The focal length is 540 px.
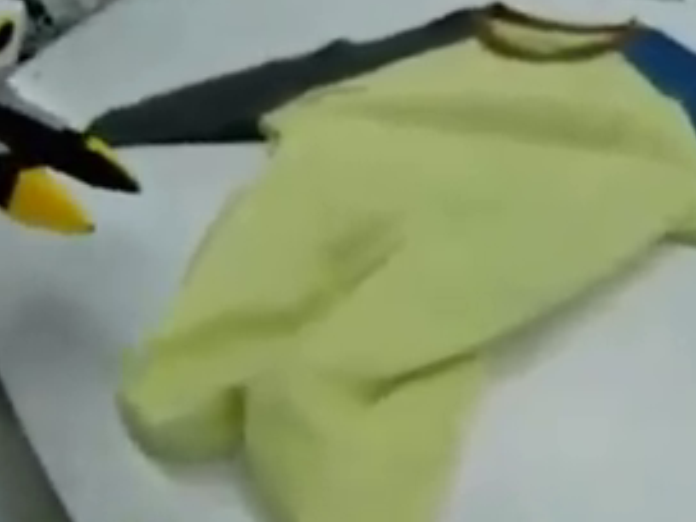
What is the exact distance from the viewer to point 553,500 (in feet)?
0.527

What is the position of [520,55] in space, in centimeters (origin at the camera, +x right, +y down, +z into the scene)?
(12.4, -15.1, 36.0)

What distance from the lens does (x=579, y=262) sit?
0.203 metres

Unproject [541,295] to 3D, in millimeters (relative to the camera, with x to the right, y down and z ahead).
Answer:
(74, 12, 199)

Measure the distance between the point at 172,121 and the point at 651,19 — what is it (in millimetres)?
436

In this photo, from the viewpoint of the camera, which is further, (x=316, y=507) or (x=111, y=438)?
(x=111, y=438)

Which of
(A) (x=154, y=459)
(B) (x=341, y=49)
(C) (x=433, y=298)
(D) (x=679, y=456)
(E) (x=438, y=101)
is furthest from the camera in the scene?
(B) (x=341, y=49)

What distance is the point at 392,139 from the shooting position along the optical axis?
327 mm

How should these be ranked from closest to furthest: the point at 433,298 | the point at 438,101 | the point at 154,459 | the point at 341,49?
1. the point at 433,298
2. the point at 154,459
3. the point at 438,101
4. the point at 341,49

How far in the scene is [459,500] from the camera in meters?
0.173

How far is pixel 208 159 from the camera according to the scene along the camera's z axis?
1.357 ft

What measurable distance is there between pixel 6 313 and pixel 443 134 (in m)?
0.358

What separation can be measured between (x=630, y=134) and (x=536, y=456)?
18.8 cm

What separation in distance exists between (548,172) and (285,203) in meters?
0.138

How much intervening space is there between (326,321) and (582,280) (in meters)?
0.101

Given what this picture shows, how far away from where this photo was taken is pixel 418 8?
49.5 centimetres

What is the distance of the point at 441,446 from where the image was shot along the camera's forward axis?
182mm

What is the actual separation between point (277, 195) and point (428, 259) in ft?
0.357

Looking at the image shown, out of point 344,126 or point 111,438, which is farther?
point 344,126

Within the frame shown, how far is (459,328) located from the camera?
196 millimetres

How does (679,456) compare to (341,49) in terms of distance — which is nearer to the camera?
(679,456)

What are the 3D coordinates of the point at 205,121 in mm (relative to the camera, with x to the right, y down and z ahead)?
(-125, -125, 460)

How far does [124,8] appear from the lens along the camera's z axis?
1.296 m
